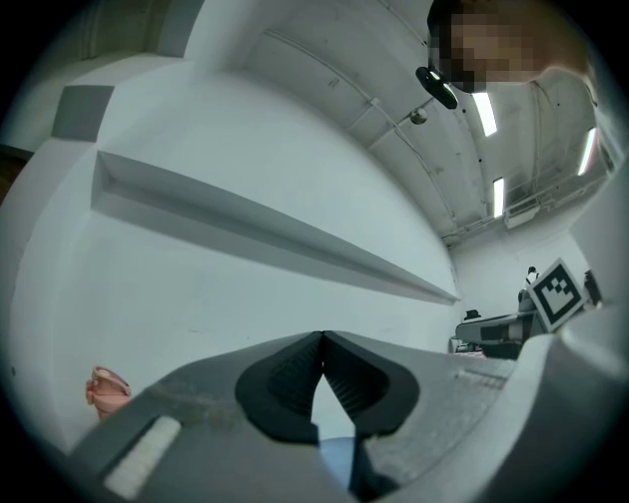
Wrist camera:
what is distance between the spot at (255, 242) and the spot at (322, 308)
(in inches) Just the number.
16.8

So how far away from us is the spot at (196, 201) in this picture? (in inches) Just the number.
18.4

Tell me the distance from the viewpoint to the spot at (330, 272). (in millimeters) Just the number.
786

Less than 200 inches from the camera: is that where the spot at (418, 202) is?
yes

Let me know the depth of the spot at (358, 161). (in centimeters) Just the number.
128.0

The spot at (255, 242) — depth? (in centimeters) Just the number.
60.0

